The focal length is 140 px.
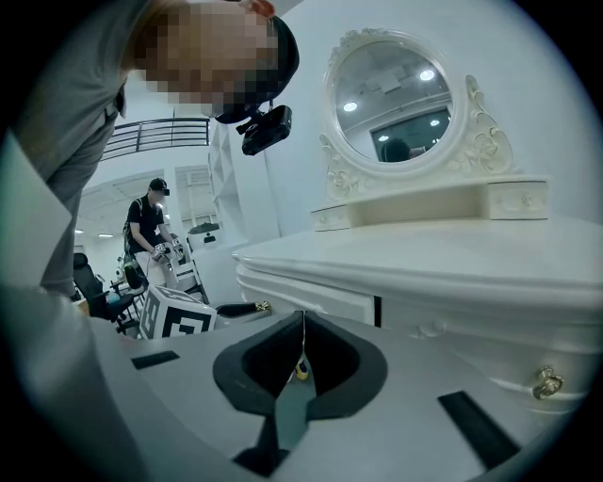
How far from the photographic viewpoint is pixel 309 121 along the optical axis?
1.954ft

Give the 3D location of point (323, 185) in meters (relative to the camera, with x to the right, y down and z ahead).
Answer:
(0.096, -0.267, 0.646)

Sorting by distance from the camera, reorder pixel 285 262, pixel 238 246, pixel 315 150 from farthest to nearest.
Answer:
pixel 238 246
pixel 315 150
pixel 285 262

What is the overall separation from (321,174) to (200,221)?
13.993 feet

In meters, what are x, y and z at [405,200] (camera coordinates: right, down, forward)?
(0.281, -0.114, 0.336)

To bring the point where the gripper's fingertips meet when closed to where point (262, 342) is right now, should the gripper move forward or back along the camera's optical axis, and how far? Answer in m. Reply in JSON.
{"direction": "back", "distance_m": 0.044}

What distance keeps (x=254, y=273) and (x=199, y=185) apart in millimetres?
4483

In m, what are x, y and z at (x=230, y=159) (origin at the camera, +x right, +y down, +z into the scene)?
(-0.616, -0.697, 1.025)

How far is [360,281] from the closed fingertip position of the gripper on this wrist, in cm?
7.3

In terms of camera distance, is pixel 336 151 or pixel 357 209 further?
pixel 336 151

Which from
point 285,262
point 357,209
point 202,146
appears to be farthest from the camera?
point 202,146

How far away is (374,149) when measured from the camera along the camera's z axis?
0.445 metres

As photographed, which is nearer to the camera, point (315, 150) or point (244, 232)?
point (315, 150)

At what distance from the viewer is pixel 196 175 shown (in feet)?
8.680

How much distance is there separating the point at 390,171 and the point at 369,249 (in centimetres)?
37.5

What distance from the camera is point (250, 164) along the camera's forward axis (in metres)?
0.881

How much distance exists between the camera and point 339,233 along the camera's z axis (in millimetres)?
396

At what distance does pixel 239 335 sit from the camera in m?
0.067

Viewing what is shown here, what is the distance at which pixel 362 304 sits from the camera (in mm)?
144

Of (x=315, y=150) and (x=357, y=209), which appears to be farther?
(x=315, y=150)

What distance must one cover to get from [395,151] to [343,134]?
0.230 metres

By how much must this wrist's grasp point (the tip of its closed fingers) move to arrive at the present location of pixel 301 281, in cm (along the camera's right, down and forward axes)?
(0.3, 0.8, 11.3)

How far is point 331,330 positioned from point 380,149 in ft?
1.945

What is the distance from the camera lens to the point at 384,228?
1.113ft

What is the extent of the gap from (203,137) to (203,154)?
56.1 cm

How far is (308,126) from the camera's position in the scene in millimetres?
611

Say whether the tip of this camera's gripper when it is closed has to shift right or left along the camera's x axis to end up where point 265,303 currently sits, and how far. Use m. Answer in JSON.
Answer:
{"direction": "left", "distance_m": 0.072}
